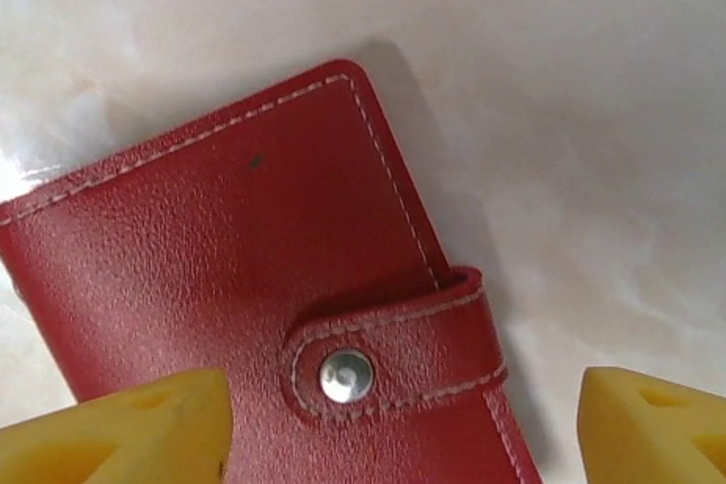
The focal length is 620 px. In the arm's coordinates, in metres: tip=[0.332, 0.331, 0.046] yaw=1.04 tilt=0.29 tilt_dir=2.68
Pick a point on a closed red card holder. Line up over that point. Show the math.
Closed red card holder: pixel (237, 284)
Spot straight below the gripper: (406, 342)
Offset right in the picture ≈ -0.030 m
Offset up in the picture ≈ 0.010 m
Picture right, in the arm's axes = (cos(yaw), sin(yaw)) = (cos(1.04), sin(1.04)) = (0.506, 0.862)
Picture up, in the arm's axes = (-sin(yaw), cos(yaw)) = (-0.862, 0.506)
Move = offset right · picture right + offset up · picture up = -0.030 · (0.506, 0.862) + 0.010 · (-0.862, 0.506) = (-0.024, -0.021) m
Goal = tip + move = (0.332, 0.331) + (-0.024, -0.021) = (0.308, 0.310) m
Length of the move = √((-0.024)² + (-0.021)²) = 0.032 m
Lined up before the move (within 0.02 m)? 0.032 ≥ 0.02, so no
